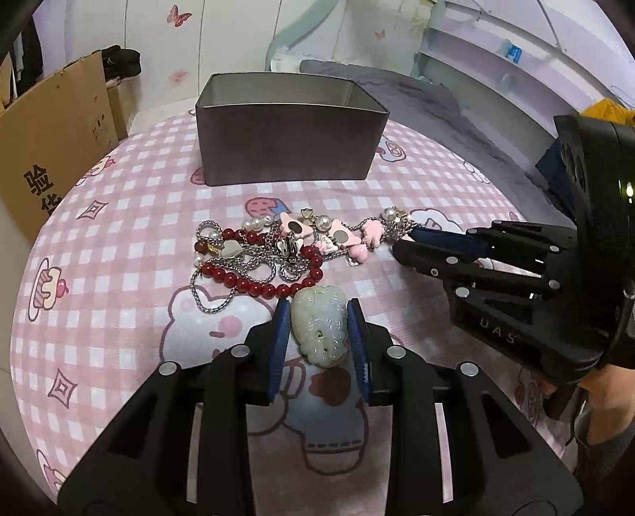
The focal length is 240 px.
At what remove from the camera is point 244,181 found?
0.596ft

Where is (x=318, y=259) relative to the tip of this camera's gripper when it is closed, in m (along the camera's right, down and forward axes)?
(0.000, -0.026, 0.013)

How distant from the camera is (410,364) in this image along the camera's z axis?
68 millimetres

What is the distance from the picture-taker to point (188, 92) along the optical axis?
968mm

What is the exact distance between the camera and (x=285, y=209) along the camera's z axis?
17.2 cm

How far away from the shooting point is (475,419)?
0.138 ft

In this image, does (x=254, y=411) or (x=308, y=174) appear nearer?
(x=254, y=411)

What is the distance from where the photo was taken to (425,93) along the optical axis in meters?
1.142

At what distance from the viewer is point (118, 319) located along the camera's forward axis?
0.326 feet

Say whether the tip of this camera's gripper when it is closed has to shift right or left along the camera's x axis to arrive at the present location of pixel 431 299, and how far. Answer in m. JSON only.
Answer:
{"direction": "right", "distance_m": 0.073}

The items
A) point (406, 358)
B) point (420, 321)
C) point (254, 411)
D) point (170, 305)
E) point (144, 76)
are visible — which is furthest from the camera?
point (144, 76)

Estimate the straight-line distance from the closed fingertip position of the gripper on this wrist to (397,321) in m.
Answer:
0.047

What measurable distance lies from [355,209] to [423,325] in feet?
0.321

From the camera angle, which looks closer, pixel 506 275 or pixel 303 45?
pixel 506 275

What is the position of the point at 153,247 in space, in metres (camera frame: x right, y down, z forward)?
(-0.107, 0.002, 0.132)

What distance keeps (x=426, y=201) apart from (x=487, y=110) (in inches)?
61.54

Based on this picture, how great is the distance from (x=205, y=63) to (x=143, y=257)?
4.217ft

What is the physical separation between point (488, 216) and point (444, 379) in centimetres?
23.0

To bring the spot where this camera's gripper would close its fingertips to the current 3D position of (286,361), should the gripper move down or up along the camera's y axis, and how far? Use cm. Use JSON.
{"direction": "down", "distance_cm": 2.3}

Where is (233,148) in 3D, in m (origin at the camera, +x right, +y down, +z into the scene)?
(-0.060, -0.067, 0.155)

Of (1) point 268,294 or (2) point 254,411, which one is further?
(1) point 268,294

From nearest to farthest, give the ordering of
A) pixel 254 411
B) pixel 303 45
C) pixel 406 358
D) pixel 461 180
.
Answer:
pixel 406 358, pixel 254 411, pixel 461 180, pixel 303 45

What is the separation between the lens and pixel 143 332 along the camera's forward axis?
101 millimetres

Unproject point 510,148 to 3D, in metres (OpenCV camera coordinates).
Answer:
(1.163, -0.584, 1.076)

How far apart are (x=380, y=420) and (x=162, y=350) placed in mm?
116

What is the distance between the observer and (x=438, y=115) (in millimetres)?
1014

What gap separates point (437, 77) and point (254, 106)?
190.6 centimetres
